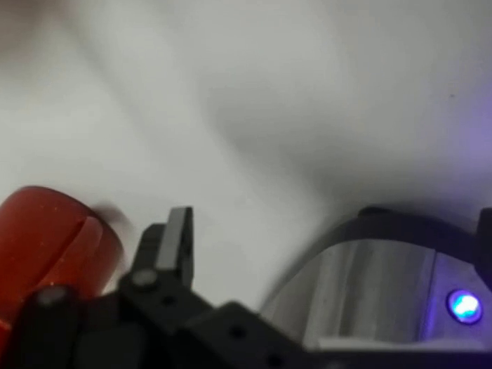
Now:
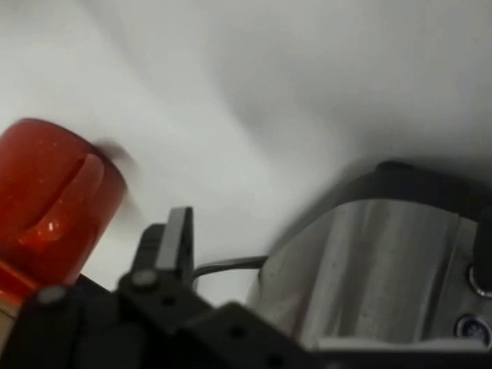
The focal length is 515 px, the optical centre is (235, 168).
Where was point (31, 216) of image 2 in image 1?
[33, 276]
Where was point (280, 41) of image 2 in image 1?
[266, 102]
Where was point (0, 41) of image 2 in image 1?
[9, 112]
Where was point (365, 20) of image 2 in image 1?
[338, 81]
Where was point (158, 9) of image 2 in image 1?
[157, 78]
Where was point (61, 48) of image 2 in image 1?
[66, 116]
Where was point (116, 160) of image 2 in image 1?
[113, 223]
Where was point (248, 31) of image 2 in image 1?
[237, 95]
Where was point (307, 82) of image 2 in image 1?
[291, 137]
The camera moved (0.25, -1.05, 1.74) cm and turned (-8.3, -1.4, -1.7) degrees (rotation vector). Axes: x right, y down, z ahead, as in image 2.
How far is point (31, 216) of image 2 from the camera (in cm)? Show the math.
Same point in image 1: (33, 276)
Lens distortion: small
Corrected for the turn = (33, 276) rotated by (8.3, 1.4, 1.7) degrees = (49, 194)
Parallax in y = 194 - 216 = -22 px
Pixels from centre = 194 - 168 = 26 px
Depth = (focal length * move down - pixels from centre * move ahead) / parallax = (515 * (-1.05) - 26 * 1.74) / (-22) = (-540.75 - 45.24) / (-22) = -585.99 / (-22) = 26.6 cm
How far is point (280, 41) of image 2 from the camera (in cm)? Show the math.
Same point in image 1: (266, 102)
Lens distortion: small
Corrected for the turn = (266, 102) rotated by (8.3, 1.4, 1.7) degrees = (283, 25)
Parallax in y = 25 - 41 = -16 px
Pixels from centre = 25 - 168 = -143 px
Depth = (focal length * move down - pixels from centre * move ahead) / parallax = (515 * (-1.05) - (-143) * 1.74) / (-16) = (-540.75 - (-248.82)) / (-16) = -291.93 / (-16) = 18.2 cm
